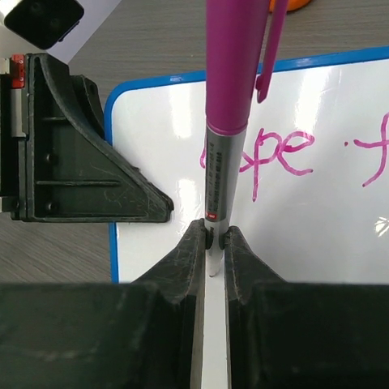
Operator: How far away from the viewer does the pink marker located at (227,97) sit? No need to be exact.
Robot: 7 centimeters
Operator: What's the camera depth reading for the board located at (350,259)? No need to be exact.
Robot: 15 centimeters
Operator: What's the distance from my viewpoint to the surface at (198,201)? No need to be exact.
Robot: 19 centimeters
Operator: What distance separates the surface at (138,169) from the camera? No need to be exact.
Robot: 20 centimeters
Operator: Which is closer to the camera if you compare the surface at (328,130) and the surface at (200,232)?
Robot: the surface at (200,232)
